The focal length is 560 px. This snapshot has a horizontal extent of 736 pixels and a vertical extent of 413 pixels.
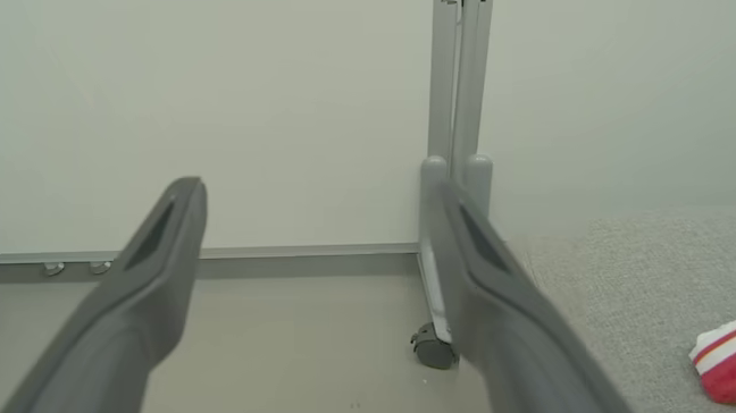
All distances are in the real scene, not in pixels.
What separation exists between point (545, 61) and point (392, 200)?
0.984 feet

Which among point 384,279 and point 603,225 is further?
point 384,279

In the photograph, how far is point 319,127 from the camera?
81.7cm

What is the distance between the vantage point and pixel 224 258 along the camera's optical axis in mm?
994

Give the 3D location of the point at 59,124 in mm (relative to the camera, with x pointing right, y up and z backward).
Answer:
(-463, 121, -778)

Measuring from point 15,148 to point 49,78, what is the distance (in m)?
0.14

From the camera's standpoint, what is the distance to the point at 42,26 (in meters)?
0.70

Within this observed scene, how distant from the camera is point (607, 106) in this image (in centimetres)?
82.6

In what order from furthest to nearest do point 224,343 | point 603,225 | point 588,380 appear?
1. point 224,343
2. point 603,225
3. point 588,380

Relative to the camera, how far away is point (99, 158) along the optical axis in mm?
812

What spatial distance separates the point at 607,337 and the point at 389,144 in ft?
1.62

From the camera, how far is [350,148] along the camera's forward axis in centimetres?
83.9

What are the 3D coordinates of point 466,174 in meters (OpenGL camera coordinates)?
(0.146, 0.050, -0.862)

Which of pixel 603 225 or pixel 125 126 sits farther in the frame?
pixel 125 126

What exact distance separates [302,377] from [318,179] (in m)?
0.29

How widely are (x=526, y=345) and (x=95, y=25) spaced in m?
0.79

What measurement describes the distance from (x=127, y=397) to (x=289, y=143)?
2.515 feet

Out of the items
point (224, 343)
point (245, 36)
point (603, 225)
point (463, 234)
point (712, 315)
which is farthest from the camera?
point (224, 343)

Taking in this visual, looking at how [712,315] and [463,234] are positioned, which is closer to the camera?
[463,234]

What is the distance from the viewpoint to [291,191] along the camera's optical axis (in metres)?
0.87

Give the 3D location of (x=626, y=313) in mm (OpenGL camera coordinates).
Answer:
(174, -72, -410)

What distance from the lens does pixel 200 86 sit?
0.77 meters

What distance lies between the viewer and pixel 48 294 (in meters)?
0.93
